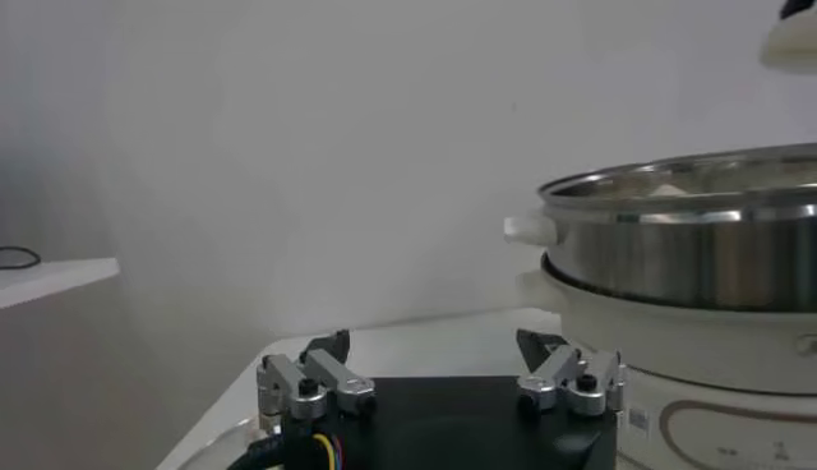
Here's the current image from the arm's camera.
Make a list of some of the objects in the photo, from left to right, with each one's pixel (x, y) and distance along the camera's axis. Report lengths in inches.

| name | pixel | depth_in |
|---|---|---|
| white shelf | [17, 286] | 15.4 |
| white electric cooker | [701, 271] | 9.9 |
| stainless steel steamer pot | [735, 230] | 9.3 |

